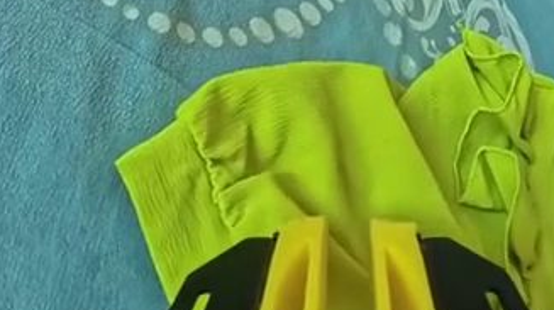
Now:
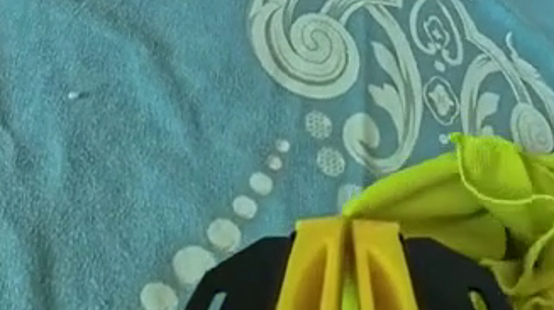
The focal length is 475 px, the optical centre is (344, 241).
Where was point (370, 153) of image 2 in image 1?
[406, 12]
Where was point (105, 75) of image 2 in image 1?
out of view
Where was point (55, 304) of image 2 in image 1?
out of view
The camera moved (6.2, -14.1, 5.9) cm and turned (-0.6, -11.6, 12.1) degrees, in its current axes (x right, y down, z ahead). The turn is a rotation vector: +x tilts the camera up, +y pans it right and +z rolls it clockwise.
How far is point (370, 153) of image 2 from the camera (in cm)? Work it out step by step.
Match in image 1: (406, 12)
Lens distortion: too large to triangulate
Estimated depth ≈ 26.5 cm
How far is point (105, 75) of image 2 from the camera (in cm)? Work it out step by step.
Match in image 1: out of view, so can't triangulate
Estimated depth ≈ 21.3 cm
